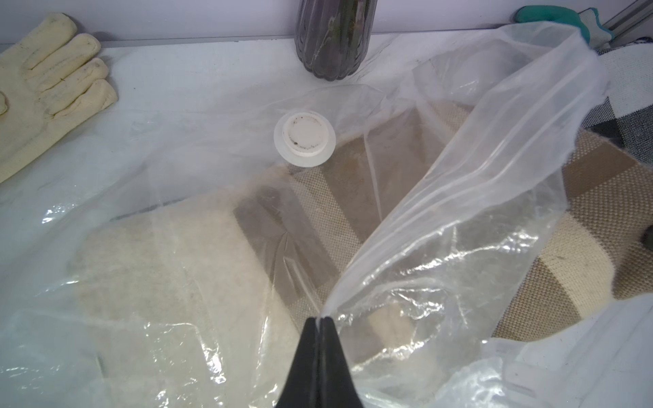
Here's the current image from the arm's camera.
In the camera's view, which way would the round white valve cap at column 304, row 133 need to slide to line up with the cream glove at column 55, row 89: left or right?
Left.
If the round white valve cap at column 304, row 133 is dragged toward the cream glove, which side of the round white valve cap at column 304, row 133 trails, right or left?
Right.
